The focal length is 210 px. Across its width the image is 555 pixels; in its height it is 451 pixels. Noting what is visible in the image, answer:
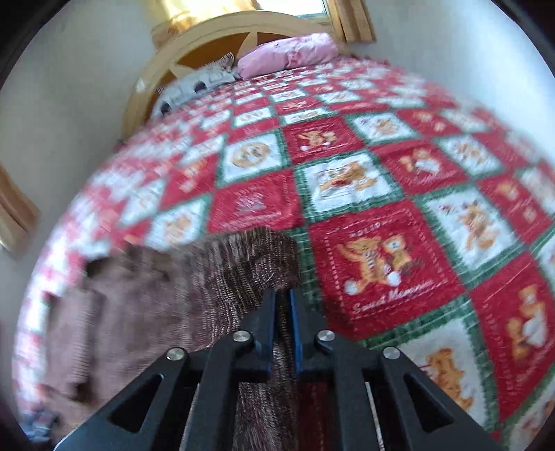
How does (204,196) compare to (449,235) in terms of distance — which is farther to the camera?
(204,196)

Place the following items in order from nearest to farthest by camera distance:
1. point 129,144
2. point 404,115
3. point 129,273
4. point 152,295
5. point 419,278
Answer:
point 419,278 < point 152,295 < point 129,273 < point 404,115 < point 129,144

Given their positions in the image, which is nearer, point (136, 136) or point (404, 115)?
point (404, 115)

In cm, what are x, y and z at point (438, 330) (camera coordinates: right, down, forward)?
(8.7, 5.1, 8.5)

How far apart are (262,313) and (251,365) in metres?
0.031

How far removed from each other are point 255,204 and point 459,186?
206 mm

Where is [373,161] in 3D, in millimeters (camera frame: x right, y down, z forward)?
(98, -81, 198)

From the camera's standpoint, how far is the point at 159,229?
225mm

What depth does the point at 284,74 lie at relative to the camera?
72.1 cm

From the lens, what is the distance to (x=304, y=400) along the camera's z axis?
8.6 cm

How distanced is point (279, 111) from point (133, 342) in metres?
0.427

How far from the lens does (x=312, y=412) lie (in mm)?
80

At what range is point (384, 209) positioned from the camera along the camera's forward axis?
154 mm

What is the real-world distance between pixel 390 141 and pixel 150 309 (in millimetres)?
311

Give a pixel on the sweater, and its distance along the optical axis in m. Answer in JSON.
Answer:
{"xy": [242, 273], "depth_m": 0.135}

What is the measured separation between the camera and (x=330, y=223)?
15.9 cm

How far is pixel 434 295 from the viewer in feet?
0.325

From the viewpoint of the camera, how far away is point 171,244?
0.201m
